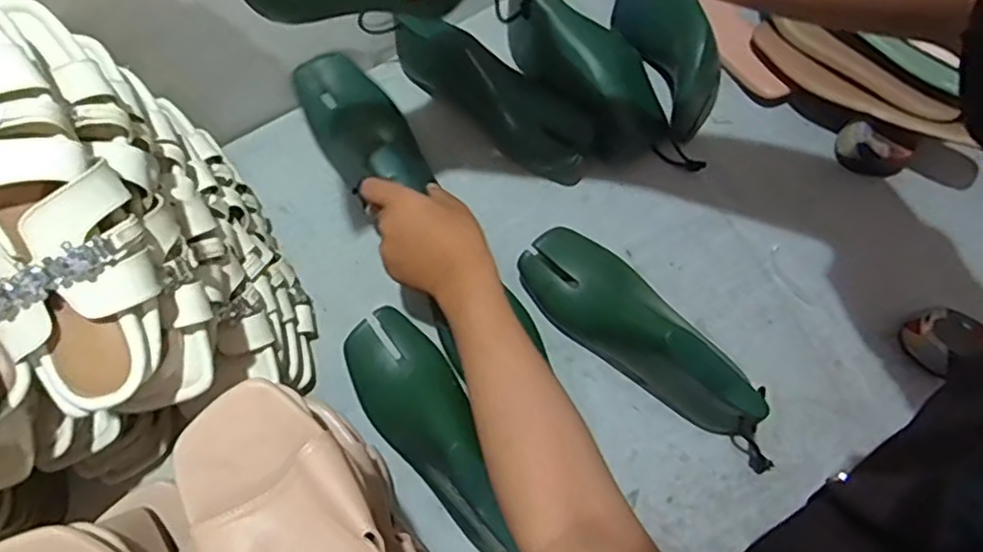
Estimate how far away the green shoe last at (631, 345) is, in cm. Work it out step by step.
Edge pixels: (519, 275), (772, 465)
Physical span ≈ 26.7 cm
Apparent span = √((772 − 519)² + (465 − 275)²) = 316 px
Focal length ≈ 660 px
Depth = focal length × physical span ÷ apparent span = 660 × 26.7 ÷ 316 = 55.8 cm
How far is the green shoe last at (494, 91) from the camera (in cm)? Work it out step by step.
Edge pixels: (394, 32), (584, 163)
Physical span ≈ 22.1 cm
Apparent span = √((584 − 394)² + (163 − 32)²) = 231 px
Depth = focal length × physical span ÷ apparent span = 660 × 22.1 ÷ 231 = 63.1 cm
